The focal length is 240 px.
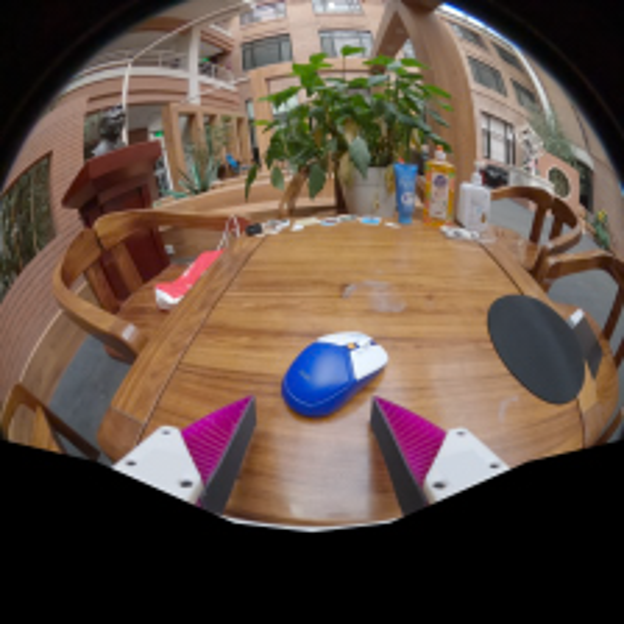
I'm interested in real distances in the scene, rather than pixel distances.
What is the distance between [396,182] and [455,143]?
1257 millimetres

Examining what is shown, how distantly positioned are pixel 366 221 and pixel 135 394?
0.613 m

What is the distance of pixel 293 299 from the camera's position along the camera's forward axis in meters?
0.347

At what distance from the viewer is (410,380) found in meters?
0.222

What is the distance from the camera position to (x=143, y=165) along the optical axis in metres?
1.042

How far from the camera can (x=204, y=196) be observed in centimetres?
202.3

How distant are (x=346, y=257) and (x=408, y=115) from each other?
733 mm

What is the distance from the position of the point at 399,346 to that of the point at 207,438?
0.717ft

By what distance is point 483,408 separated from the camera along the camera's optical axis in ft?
0.588

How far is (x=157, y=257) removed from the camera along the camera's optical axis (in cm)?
147.1

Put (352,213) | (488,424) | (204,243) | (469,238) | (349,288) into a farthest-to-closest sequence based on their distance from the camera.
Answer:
(204,243), (352,213), (469,238), (349,288), (488,424)

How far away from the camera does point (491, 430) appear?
0.158 meters

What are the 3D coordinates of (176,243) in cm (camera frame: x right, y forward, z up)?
(-125.6, 194.8, 62.6)

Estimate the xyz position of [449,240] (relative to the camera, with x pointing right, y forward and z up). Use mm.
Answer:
(316, 481, 162)

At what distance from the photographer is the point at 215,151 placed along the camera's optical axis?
464.8cm

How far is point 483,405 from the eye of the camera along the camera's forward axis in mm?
181

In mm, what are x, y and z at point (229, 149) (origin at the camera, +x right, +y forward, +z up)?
(-2203, 5154, 4326)

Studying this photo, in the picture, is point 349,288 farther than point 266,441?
Yes

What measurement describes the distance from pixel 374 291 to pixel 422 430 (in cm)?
25.6

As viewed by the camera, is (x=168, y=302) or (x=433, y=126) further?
(x=433, y=126)

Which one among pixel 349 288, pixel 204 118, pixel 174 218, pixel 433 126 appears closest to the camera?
pixel 349 288

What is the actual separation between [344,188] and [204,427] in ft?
3.458

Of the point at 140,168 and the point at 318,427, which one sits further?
the point at 140,168
